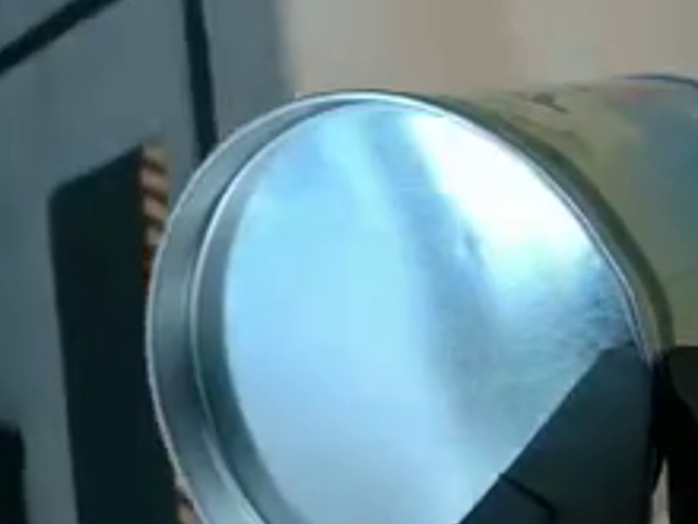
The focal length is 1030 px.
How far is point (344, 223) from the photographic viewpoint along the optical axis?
129 mm

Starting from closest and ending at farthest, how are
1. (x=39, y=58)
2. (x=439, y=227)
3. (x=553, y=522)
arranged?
(x=553, y=522), (x=439, y=227), (x=39, y=58)

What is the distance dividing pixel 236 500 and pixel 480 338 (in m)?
0.04

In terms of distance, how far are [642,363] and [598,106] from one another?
0.04 metres

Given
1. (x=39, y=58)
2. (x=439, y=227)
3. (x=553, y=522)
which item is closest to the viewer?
(x=553, y=522)

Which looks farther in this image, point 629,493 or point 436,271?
point 436,271

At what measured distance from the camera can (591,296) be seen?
0.365ft

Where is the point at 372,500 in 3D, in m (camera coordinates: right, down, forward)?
(0.004, 0.030, 0.135)

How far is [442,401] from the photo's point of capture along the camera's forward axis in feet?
0.42

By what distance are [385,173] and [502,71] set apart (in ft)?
0.63

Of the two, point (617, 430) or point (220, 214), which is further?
point (220, 214)

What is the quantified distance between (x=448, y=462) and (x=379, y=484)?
0.035ft

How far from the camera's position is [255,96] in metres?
2.01

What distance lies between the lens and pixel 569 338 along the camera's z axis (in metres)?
0.12

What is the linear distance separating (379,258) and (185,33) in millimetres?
2133

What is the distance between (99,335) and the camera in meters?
2.40

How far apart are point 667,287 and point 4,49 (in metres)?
2.86

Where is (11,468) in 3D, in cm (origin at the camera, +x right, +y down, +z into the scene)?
(-77.9, 48.6, 266.5)

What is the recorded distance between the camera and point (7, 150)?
9.030ft

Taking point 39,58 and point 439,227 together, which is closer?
point 439,227

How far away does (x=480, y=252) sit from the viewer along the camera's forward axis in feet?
0.40

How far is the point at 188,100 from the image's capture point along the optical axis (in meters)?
2.17

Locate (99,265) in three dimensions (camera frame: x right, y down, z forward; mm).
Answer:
(-527, 4, 2402)
